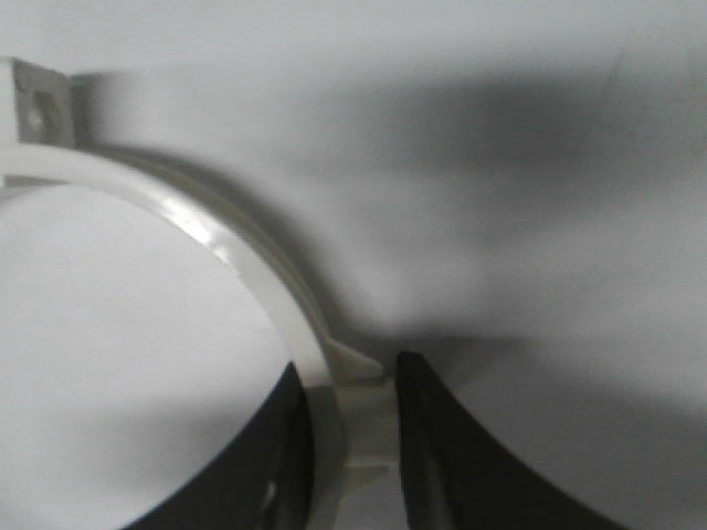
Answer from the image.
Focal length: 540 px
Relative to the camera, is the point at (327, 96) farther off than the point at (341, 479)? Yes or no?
yes
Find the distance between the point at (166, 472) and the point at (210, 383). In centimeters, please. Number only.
2.5
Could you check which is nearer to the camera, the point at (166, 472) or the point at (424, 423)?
point at (424, 423)
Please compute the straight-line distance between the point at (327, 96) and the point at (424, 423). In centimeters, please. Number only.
7.0
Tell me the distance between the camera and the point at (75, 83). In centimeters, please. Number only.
11.8
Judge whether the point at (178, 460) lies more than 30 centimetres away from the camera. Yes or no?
no
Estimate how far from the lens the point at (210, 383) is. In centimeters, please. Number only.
12.6
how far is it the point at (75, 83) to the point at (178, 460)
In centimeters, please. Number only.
8.8
